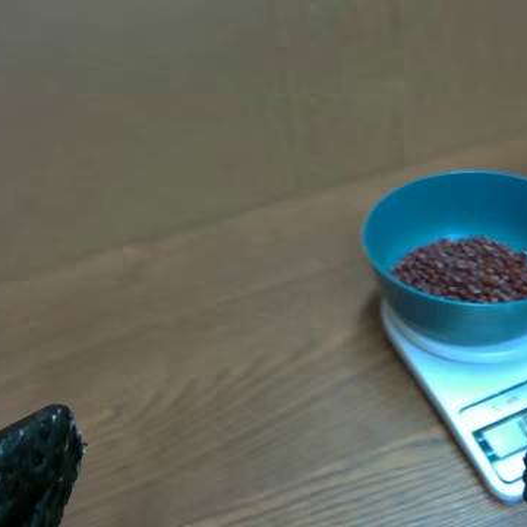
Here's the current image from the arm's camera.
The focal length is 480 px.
- teleop check: sideways distance from claw to the blue bowl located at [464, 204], in centimeters? Answer in JSON. Use signs: + is right.
- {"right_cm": 13.8}
- to reach the scale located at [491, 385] do the jaws go right? Answer in JSON.
- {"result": true}
- Along the approach direction, how far must the gripper still advance to reach the scale, in centimeters? Answer in JSON.
- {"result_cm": 20.0}
- Can you tell how far the blue bowl is from the camera, in centimeters? Answer in JSON.
- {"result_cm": 43.0}
